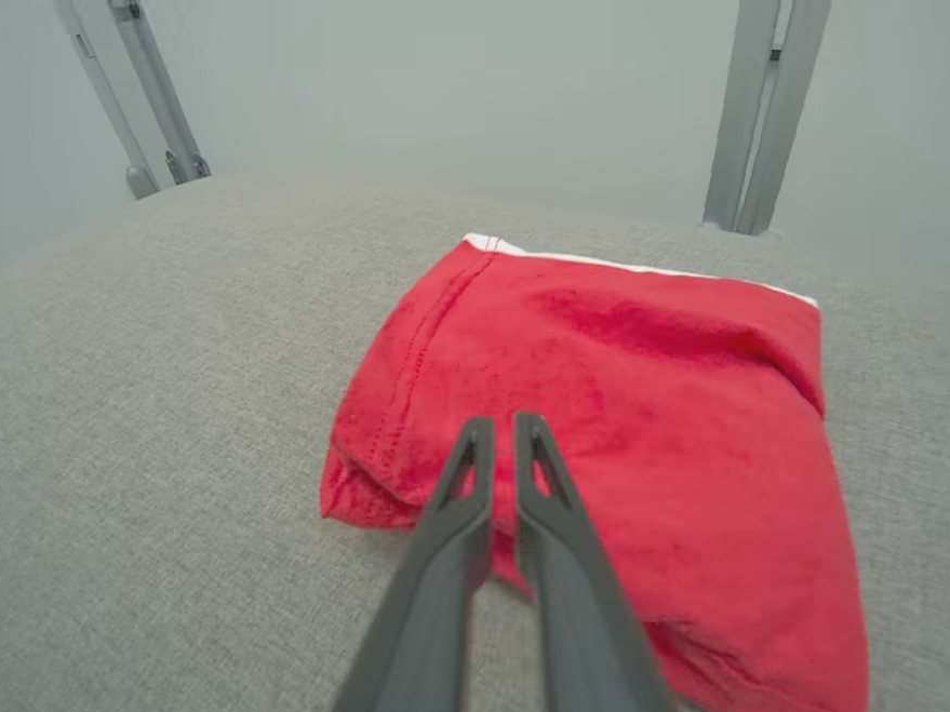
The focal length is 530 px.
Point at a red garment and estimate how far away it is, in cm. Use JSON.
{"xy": [660, 360], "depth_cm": 19.1}
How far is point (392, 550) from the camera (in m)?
0.184
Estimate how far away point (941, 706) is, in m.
0.134
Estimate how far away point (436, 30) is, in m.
0.666
